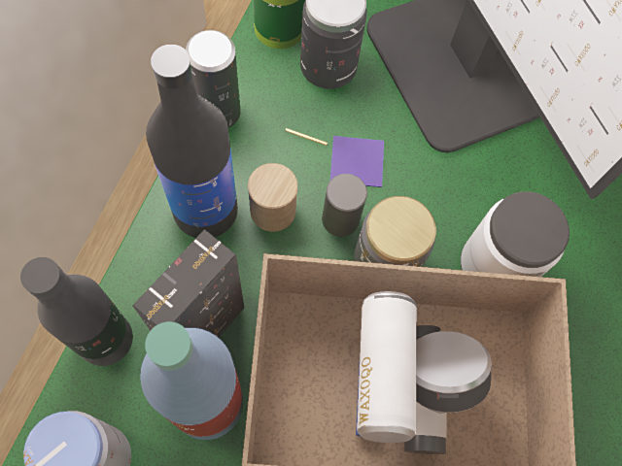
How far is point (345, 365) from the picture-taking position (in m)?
0.78

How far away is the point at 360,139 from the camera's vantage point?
34.80 inches

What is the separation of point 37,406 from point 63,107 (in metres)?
0.68

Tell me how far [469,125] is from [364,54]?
16.7 cm

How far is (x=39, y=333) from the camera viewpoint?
1.53 metres

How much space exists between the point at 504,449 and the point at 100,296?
446mm

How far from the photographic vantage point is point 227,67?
0.77 meters

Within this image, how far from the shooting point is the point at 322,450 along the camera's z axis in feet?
2.46

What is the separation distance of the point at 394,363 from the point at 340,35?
0.38 metres

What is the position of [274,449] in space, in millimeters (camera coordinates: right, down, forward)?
(-38, 227, 748)

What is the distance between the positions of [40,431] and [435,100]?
58.8 cm

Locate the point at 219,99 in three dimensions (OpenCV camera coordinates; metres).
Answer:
(-0.104, -0.151, 0.813)

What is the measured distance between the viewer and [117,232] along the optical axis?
1620 millimetres

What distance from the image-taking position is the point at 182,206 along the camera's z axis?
0.75 meters

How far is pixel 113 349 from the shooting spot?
0.73 m

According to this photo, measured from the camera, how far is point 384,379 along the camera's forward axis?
2.116ft

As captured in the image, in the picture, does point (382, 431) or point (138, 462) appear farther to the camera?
point (138, 462)

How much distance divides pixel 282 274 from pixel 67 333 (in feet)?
0.72

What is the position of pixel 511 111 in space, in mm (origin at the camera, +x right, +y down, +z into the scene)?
(254, -154, 900)
